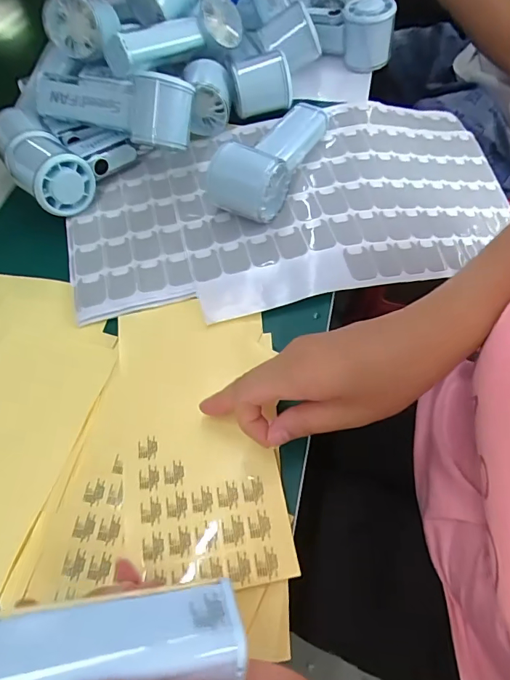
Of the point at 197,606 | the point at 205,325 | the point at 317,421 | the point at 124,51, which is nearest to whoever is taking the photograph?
the point at 197,606

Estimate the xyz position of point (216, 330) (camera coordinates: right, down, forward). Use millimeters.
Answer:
(-32, -7, 356)

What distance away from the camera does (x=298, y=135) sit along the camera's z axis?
1.417ft

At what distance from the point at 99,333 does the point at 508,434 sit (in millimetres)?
303

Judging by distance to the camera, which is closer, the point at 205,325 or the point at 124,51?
the point at 205,325

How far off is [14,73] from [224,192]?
1.011 feet

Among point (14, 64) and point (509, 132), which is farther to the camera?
point (509, 132)

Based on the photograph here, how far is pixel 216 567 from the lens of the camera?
0.27m

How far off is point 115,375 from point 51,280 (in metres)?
0.12

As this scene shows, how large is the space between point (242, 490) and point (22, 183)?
1.146 ft

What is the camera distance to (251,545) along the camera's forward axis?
270mm

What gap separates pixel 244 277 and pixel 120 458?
176 mm

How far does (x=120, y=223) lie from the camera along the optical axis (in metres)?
0.42

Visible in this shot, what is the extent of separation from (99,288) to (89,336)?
4.6 centimetres

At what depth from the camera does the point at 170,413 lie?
322 millimetres

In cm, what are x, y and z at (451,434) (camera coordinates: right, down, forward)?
(15.7, 7.5, 34.8)

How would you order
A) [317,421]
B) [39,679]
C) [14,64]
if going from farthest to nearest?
[14,64], [317,421], [39,679]

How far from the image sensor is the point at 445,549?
34.5 cm

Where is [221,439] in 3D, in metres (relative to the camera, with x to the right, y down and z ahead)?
(-0.024, 0.071, 0.310)

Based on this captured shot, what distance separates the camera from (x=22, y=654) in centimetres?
16.0

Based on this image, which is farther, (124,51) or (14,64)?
(14,64)

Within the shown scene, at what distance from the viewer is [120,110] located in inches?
16.46

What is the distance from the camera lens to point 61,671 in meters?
0.16
